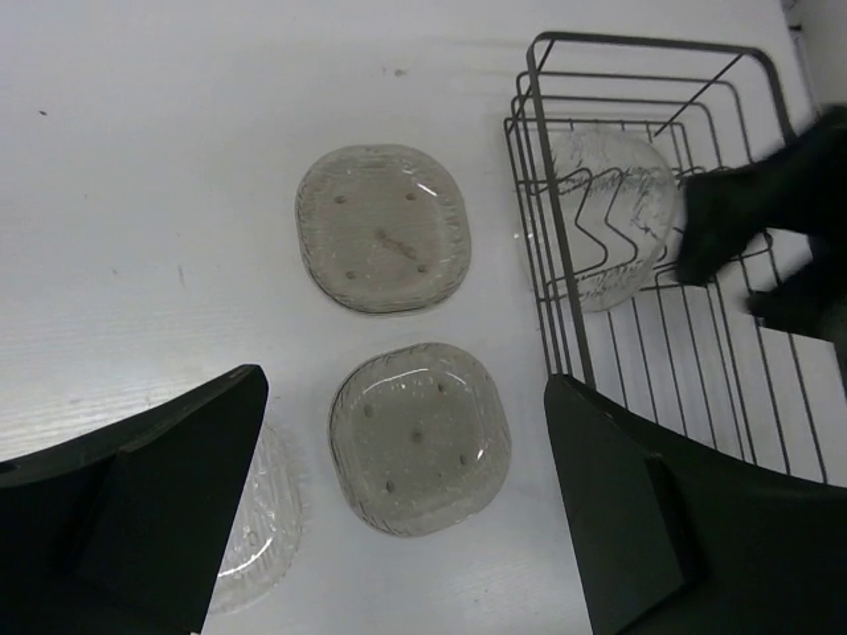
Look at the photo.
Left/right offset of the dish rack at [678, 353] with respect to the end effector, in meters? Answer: right: 0.257 meters
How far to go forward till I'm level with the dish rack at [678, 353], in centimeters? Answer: 22.2 centimeters
